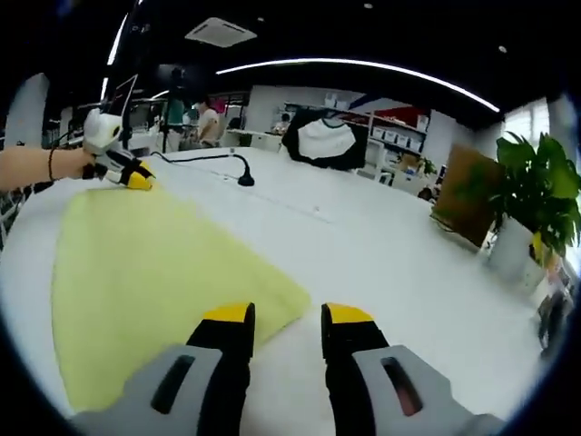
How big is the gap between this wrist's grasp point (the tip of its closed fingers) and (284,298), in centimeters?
3.1

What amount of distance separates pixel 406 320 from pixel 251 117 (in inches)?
268.59

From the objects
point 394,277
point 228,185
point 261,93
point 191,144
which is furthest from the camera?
point 261,93

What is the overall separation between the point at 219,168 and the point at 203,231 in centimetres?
35.5

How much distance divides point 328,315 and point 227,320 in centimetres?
5.1

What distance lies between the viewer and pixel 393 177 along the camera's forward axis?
227.0 centimetres

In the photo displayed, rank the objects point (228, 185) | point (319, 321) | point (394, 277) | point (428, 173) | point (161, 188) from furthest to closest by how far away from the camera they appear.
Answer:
point (428, 173)
point (228, 185)
point (161, 188)
point (394, 277)
point (319, 321)

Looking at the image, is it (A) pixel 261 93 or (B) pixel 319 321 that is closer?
(B) pixel 319 321

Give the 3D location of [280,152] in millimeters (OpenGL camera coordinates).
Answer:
(-43, 370, -1041)

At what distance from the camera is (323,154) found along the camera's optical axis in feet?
2.985

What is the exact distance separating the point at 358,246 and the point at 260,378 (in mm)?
211

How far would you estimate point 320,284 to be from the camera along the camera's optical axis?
0.176m

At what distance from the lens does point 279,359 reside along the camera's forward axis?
10.1cm

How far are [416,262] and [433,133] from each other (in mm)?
4952

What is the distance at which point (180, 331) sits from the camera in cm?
9.8

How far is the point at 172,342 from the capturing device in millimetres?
88

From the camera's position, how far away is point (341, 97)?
4.437 meters

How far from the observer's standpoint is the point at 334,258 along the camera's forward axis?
0.221 metres

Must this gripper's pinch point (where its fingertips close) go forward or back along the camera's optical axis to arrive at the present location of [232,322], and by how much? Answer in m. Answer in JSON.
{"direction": "back", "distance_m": 0.047}

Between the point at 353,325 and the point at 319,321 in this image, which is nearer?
the point at 353,325

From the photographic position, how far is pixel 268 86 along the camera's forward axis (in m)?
5.249

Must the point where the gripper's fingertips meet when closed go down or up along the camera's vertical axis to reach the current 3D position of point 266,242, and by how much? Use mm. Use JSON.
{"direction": "up", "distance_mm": 26}

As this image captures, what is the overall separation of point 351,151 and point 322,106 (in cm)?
467.2

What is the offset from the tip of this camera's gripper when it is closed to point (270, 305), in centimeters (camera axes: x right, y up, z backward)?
(-2.6, -1.5, -1.4)

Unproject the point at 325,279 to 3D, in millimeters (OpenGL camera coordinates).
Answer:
(37, -62, -184)

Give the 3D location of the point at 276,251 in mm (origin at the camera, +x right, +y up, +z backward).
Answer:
(-14, -38, -215)

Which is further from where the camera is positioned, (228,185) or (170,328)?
(228,185)
